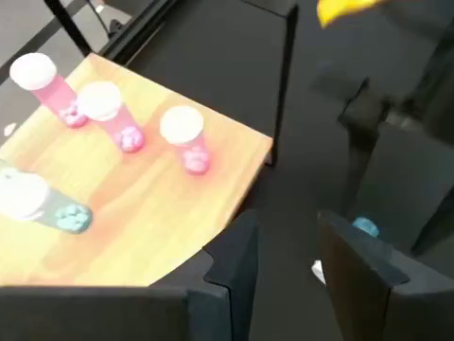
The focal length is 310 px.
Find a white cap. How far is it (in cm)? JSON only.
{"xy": [32, 67], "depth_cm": 20.5}
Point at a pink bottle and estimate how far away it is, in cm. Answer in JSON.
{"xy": [101, 105], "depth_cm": 19.5}
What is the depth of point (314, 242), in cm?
27.2
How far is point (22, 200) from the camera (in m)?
0.171
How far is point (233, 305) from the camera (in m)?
0.061
